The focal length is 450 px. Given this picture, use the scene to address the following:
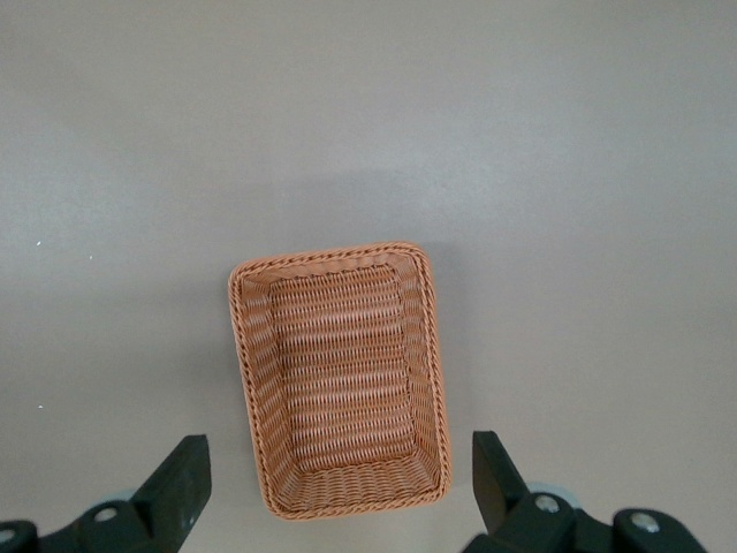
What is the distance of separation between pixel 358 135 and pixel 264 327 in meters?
0.28

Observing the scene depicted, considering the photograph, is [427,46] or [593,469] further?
[593,469]

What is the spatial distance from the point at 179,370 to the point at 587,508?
1.971 feet

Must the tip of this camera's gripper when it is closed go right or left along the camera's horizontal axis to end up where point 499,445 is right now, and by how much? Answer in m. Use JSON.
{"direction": "right", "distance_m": 0.050}

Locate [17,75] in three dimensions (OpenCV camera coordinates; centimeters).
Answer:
(-45.0, -25.8, 56.3)

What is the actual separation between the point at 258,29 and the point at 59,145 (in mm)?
299

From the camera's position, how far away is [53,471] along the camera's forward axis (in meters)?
0.62

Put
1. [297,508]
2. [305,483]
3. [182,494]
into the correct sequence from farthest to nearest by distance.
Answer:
[305,483], [297,508], [182,494]

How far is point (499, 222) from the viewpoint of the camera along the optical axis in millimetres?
581

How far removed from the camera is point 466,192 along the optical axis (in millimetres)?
577

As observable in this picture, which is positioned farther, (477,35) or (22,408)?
(22,408)

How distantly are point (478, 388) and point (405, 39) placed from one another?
1.523ft

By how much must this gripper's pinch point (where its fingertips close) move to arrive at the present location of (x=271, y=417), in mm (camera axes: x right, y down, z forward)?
(-116, 117, 400)

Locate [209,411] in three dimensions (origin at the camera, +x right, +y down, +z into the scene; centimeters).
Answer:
(-22.3, 18.3, 60.9)

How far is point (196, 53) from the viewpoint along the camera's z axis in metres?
0.56

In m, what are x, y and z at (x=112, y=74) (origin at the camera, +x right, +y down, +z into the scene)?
(-0.330, -0.260, 0.562)

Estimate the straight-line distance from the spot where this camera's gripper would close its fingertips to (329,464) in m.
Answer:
0.48

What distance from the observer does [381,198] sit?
57.8 cm

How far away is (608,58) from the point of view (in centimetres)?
55.7

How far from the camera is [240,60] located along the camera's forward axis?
55.9 cm

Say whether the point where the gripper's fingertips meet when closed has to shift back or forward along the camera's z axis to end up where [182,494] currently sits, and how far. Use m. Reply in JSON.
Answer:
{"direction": "back", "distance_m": 0.037}

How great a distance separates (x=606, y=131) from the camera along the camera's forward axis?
0.57m

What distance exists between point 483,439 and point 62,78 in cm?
67.5

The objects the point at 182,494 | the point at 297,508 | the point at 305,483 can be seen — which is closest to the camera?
the point at 182,494

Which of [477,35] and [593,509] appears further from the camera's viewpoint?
[593,509]

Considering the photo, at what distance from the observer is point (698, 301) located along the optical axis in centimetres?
59.2

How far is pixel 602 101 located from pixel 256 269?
1.588 ft
